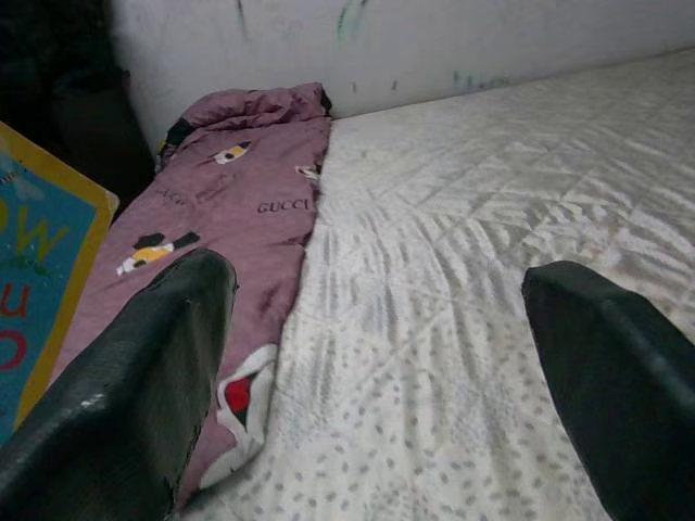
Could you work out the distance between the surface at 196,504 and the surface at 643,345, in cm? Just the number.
37.3
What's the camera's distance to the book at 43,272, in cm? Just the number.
27.6
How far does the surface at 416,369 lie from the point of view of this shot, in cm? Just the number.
42.5
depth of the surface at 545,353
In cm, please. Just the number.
9.5
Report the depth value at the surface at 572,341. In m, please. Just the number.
0.083
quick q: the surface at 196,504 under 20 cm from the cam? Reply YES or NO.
NO
